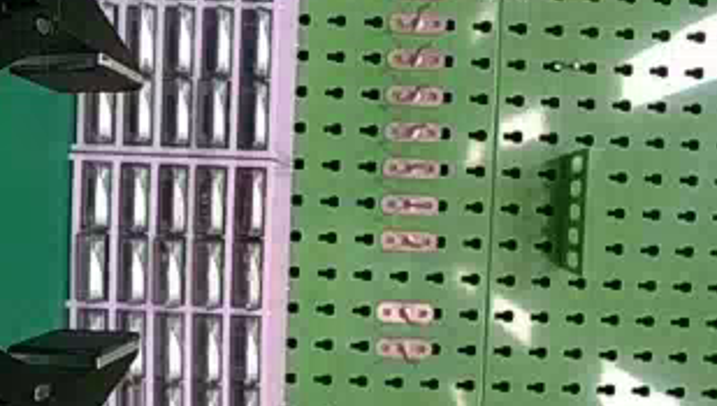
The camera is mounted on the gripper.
Please determine how far apart the spot at pixel x=214, y=293 and the spot at pixel x=715, y=325 are. Give it in inches.

27.1 inches

Depth estimate for the spot at pixel x=402, y=70, please. Give it in inches.

27.3 inches

distance from camera to the spot at pixel x=627, y=156? Give it in inches.

27.3 inches

the camera and the spot at pixel x=214, y=293 more than 10 inches apart?

yep

